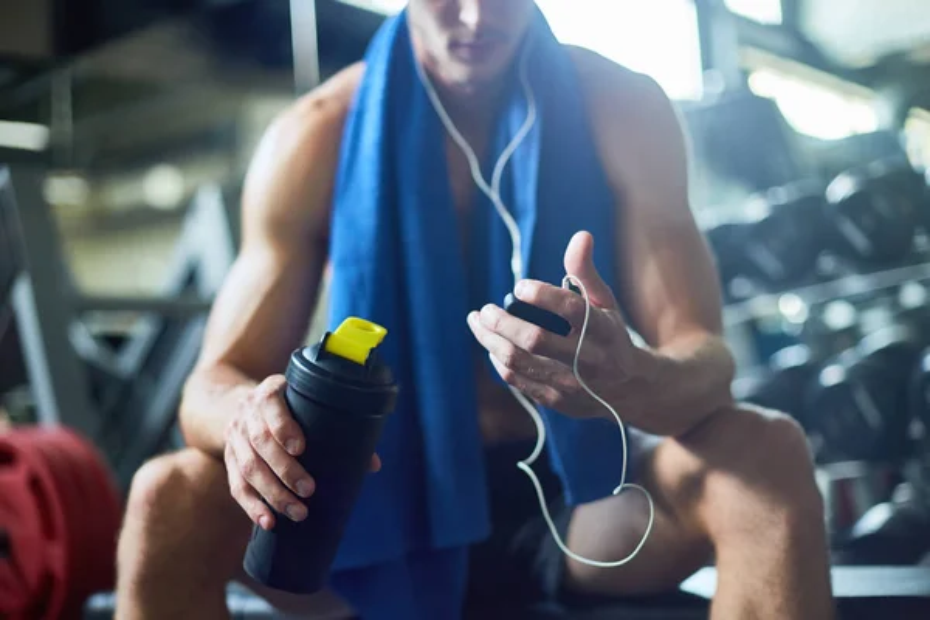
How long is the black shaker bottle, measured along its longest visible side? In cm, please. Roughly is fine. Digits only.
21
What's the z-distance of the black shaker bottle from the camera? In cm, please. Roughly is fine. Digits only.
114
